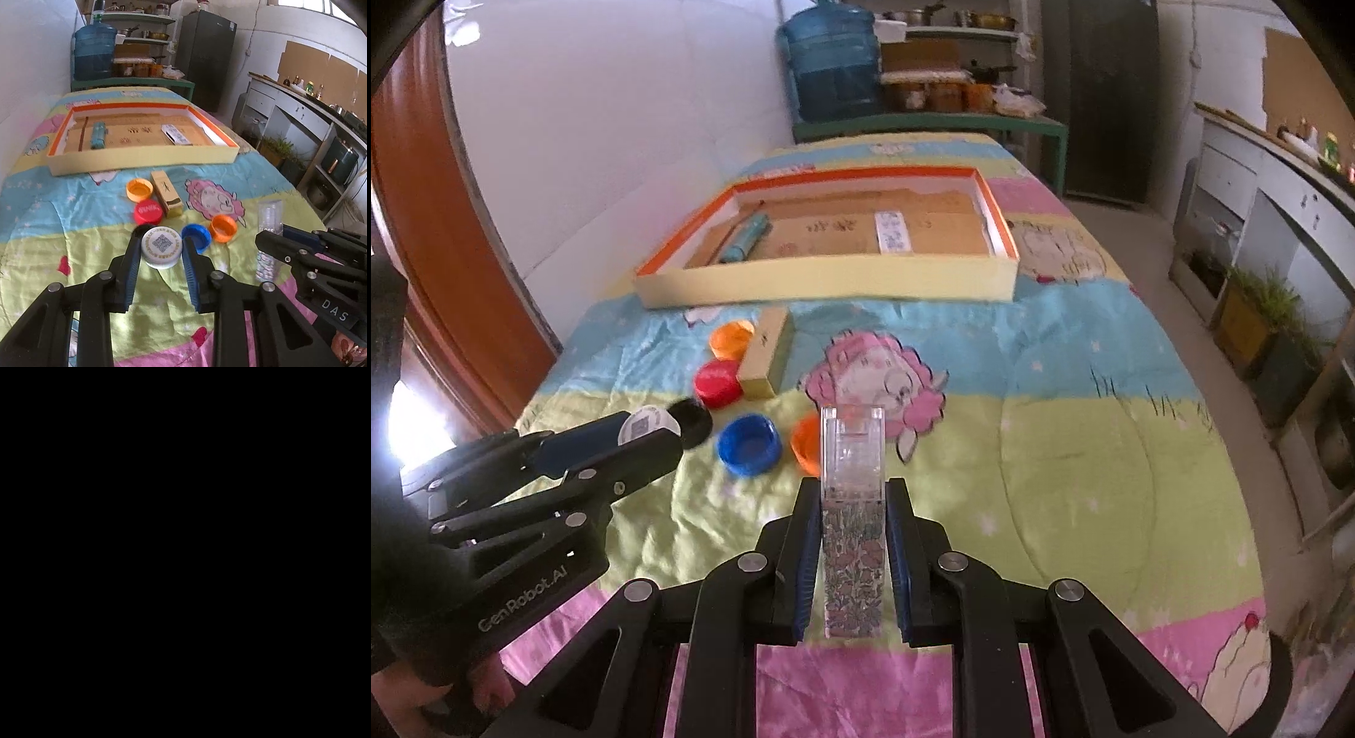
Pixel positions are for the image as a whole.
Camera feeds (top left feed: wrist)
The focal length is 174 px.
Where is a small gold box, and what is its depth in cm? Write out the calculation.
Position in the image: (167, 194)
Edge pixels: (157, 197), (175, 188)
Size in the image = √((175 - 157)² + (197 - 188)²) = 20 px
True size ≈ 2.2 cm
Distance = focal length · true size / size in the image = 174 · 2.2 / 20 = 19.1 cm
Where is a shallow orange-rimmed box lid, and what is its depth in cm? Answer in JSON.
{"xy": [141, 164], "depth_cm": 23.8}
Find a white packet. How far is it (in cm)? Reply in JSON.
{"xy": [175, 135], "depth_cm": 30.1}
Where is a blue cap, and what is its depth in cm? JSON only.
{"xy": [198, 236], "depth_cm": 17.0}
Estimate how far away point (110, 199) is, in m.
0.193
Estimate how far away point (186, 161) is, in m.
0.258
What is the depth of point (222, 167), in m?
0.272
